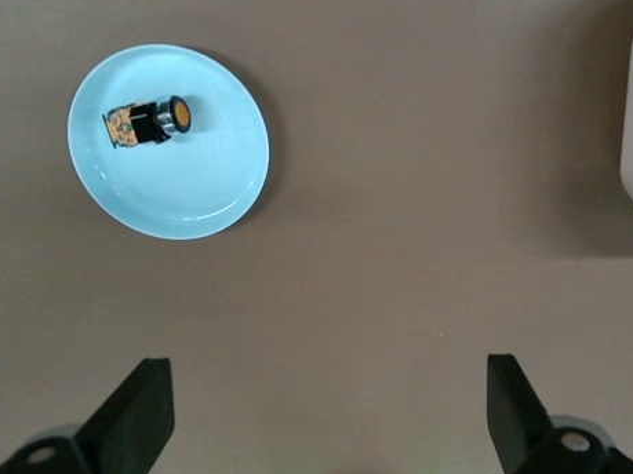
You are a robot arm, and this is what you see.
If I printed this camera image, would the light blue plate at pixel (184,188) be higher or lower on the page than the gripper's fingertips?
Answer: Higher
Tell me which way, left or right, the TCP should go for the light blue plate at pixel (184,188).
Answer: Left
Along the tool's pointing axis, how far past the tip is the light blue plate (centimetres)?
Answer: 35.8cm
